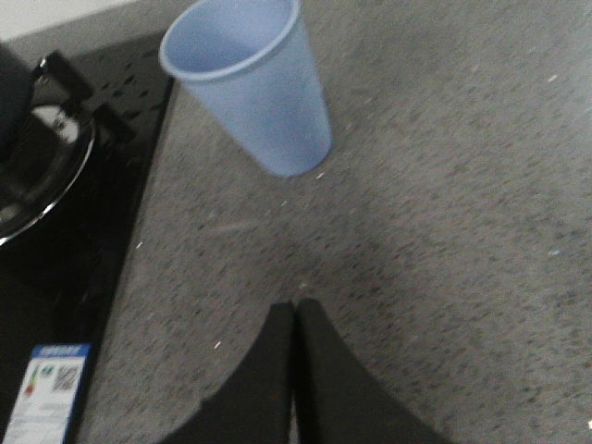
Which is further off, point (18, 202) or point (504, 69)? Tell me briefly.
It would be point (18, 202).
What distance separates point (236, 363) from the camera? Report lengths in cm. Tell me briefly.
Close to 25.3 cm.
how far away is point (18, 357) from the camera in this shot
Report lengths in cm. Tell me briefly.
It's roughly 30.2 cm from the lens.
Tell me how far it is between point (236, 363) and point (18, 357). Report lengths in cm. Tell me briefly.
Best guess: 15.8 cm.
